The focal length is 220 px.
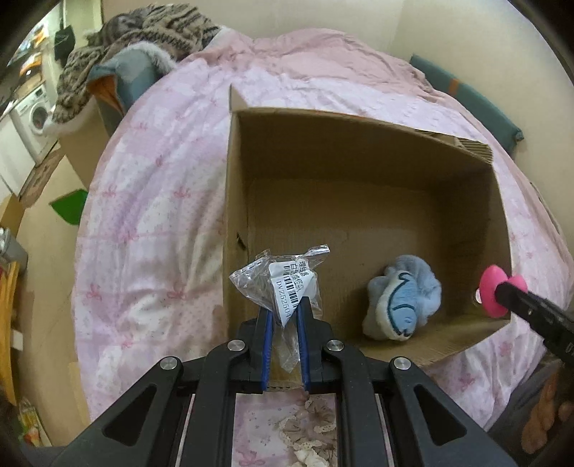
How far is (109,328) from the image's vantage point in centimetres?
18.7

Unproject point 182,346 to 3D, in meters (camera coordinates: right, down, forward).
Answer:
(-0.095, 0.095, 0.175)

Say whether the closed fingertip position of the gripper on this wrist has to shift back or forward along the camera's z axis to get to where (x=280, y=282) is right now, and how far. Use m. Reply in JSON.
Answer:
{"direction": "back", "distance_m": 0.023}

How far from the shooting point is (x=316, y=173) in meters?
0.224

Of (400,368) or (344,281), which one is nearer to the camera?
(400,368)

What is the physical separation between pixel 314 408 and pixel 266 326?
0.135 meters

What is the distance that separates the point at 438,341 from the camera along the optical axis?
0.488 ft

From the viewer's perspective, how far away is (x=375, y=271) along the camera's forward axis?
0.734 ft

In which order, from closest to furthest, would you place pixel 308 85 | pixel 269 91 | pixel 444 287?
pixel 444 287, pixel 269 91, pixel 308 85

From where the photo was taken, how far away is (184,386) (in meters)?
0.062

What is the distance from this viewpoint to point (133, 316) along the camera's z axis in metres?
0.189

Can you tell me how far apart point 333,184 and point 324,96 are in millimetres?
443

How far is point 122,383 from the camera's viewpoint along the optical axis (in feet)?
0.480

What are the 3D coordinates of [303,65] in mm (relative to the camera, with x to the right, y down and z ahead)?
(84, -793, 742)

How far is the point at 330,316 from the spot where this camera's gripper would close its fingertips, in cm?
9.6

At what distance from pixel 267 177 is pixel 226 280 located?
0.149 metres

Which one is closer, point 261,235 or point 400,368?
point 400,368

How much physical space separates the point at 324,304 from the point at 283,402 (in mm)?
105

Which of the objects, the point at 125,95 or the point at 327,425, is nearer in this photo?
the point at 327,425

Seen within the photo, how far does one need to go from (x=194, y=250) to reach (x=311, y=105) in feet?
1.483

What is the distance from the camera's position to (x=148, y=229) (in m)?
0.230

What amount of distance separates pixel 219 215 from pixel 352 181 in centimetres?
16.1

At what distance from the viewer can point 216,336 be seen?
18.6cm

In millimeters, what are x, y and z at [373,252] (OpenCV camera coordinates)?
(97, 9, 228)

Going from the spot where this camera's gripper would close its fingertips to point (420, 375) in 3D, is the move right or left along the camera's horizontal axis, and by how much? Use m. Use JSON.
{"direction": "right", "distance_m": 0.046}

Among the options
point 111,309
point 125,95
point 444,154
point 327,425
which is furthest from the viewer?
point 125,95

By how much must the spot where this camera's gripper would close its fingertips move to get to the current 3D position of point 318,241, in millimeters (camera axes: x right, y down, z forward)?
(34, -38, 95)
